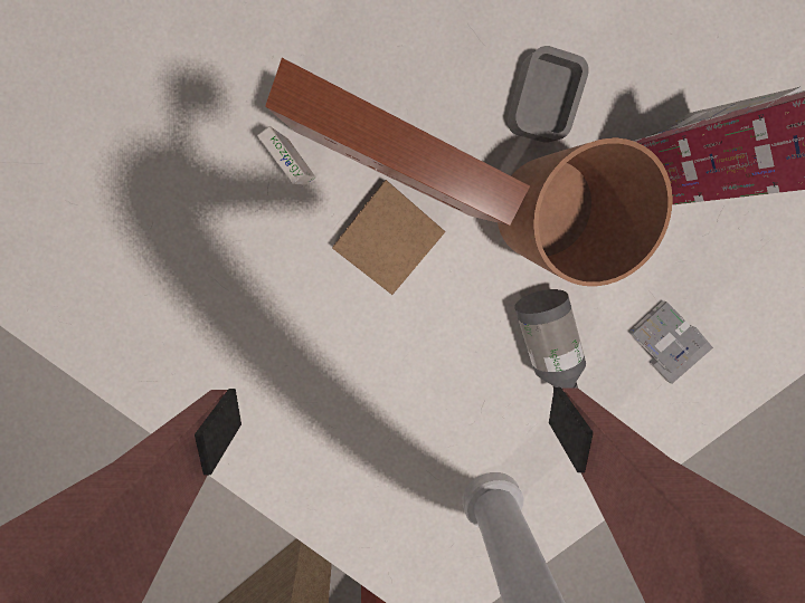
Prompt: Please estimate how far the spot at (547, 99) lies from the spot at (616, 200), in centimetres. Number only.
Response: 13.6

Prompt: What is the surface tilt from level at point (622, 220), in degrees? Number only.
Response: 87

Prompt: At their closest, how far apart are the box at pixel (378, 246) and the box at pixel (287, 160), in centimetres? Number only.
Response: 6.1

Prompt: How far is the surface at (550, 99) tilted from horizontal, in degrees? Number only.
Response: 0

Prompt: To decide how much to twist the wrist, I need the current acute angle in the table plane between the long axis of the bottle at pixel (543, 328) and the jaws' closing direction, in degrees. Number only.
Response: 69

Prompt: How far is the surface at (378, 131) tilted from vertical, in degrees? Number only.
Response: 90

